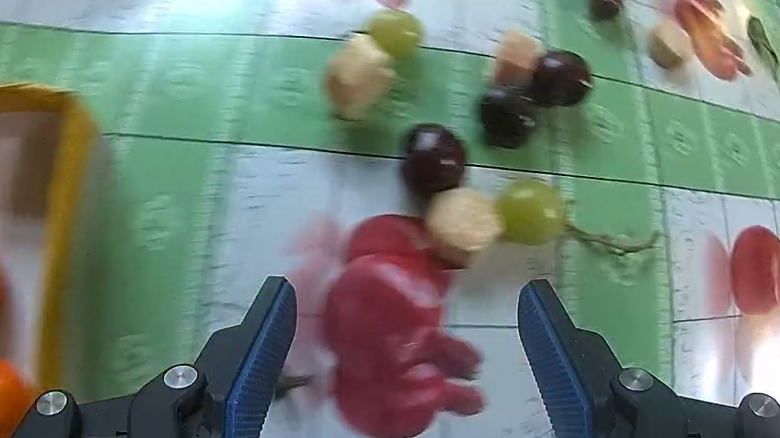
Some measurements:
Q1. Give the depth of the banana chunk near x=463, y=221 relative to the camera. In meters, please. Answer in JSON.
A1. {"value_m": 0.170}

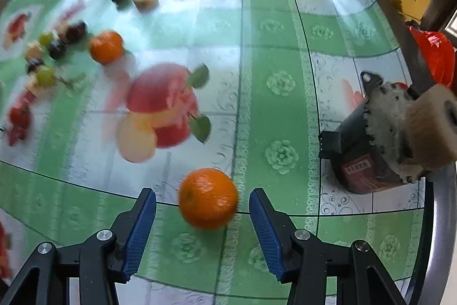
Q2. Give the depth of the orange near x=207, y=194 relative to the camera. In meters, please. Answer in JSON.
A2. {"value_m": 0.107}

